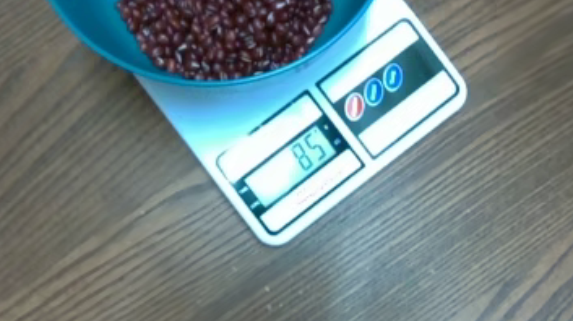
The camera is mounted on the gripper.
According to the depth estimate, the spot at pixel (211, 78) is 275 mm from the camera.
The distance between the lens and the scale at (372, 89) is 308 mm.
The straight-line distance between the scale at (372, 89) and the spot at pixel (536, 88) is 107 mm.
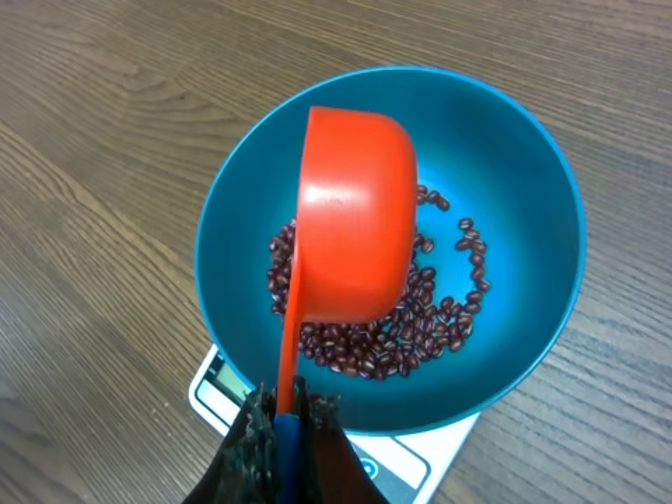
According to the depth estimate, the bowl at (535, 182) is 204 mm from the camera.
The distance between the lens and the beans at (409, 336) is 236 mm.
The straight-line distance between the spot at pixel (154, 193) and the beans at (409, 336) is 244 mm.
